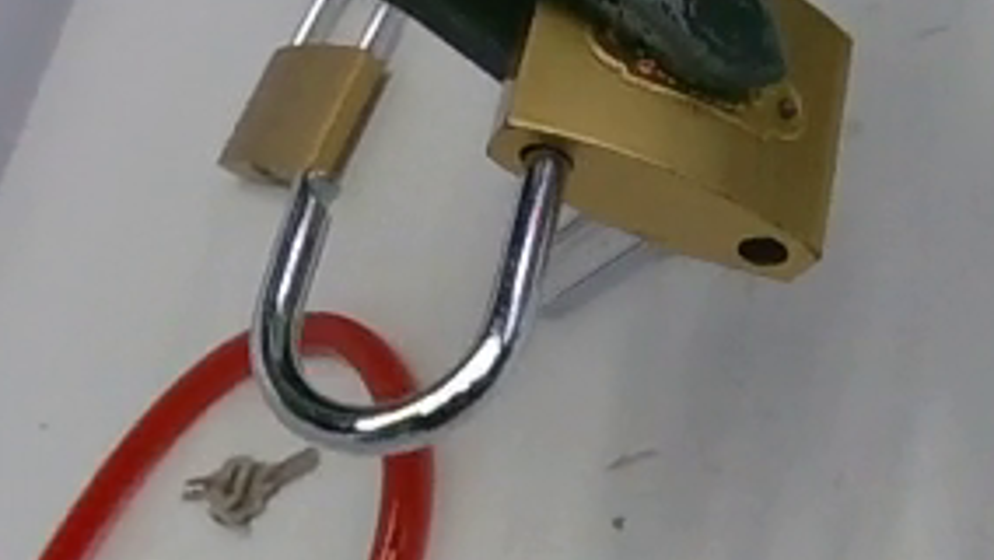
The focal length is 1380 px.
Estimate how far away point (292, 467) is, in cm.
43.0
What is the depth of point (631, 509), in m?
0.34
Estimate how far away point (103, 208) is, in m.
0.60
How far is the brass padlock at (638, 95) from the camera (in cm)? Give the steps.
True span ≈ 4.6 cm
Edges: (521, 66), (837, 145)
Span in the image = √((837 − 521)² + (145 − 66)²) = 326 px
Distance = focal length × true span / span in the image = 1380 × 4.6 / 326 = 19.5 cm
